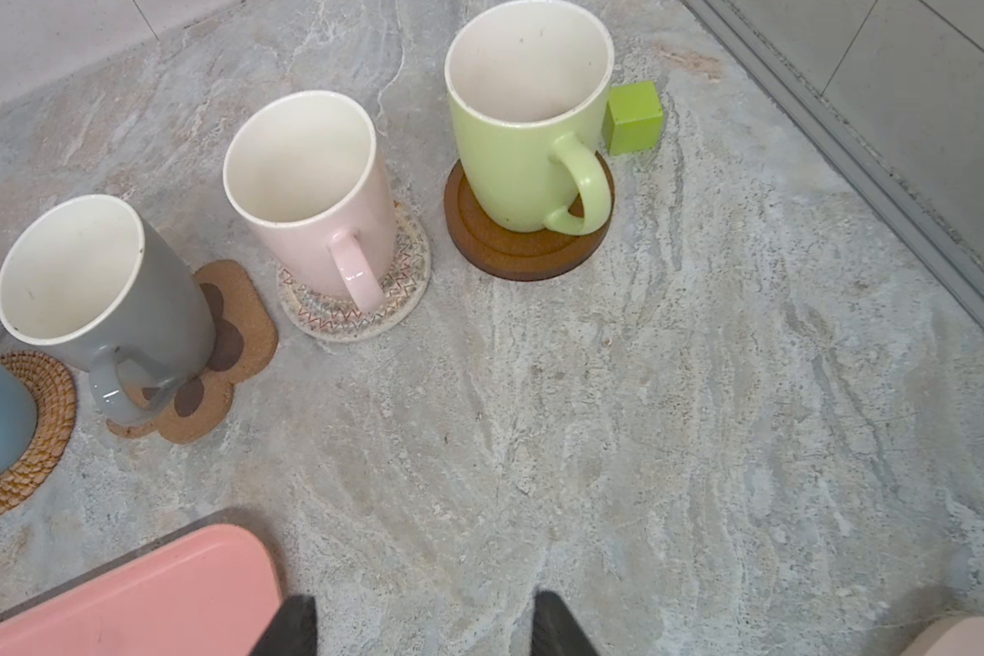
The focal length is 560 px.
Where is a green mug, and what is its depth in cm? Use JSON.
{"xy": [530, 59], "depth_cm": 31.9}
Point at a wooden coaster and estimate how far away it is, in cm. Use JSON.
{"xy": [508, 254], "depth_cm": 35.4}
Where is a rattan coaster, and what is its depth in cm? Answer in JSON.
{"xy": [39, 463], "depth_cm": 36.2}
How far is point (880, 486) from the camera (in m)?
0.28
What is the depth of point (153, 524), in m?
0.34
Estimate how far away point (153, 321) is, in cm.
29.5
